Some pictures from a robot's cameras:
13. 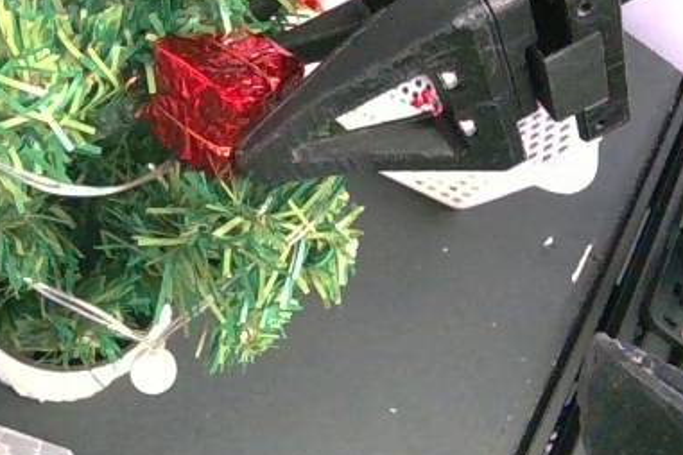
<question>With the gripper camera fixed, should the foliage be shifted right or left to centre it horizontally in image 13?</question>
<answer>right</answer>
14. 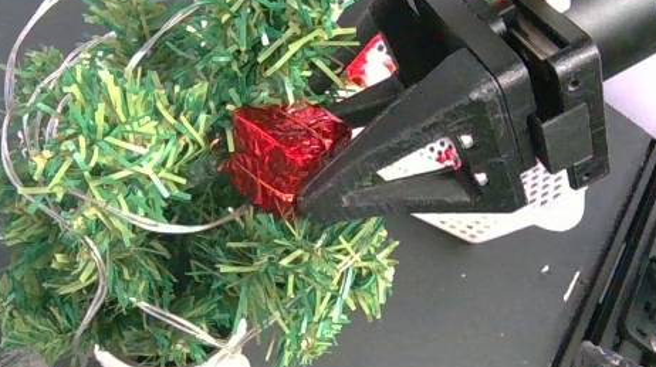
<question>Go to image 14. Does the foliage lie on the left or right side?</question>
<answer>left</answer>
